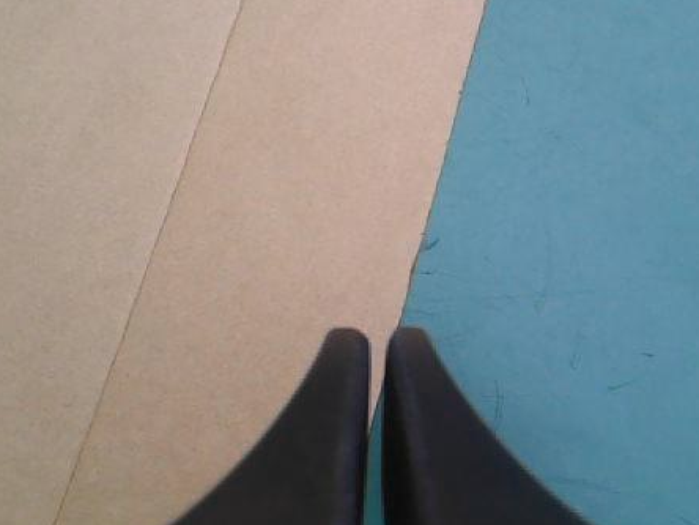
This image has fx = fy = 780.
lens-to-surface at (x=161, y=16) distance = 12.4 inches
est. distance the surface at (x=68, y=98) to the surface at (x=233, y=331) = 4.6 inches
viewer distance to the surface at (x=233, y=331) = 11.6 inches
